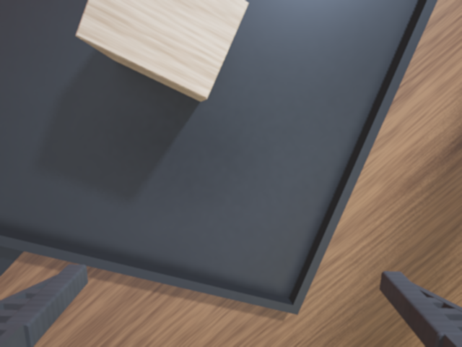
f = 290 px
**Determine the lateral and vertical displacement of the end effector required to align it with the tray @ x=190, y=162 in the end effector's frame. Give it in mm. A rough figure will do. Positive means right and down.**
(-28, -26)

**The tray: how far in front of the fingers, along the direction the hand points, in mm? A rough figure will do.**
85

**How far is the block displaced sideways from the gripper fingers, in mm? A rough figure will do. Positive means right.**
-26

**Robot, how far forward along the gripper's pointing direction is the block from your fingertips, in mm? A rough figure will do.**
25

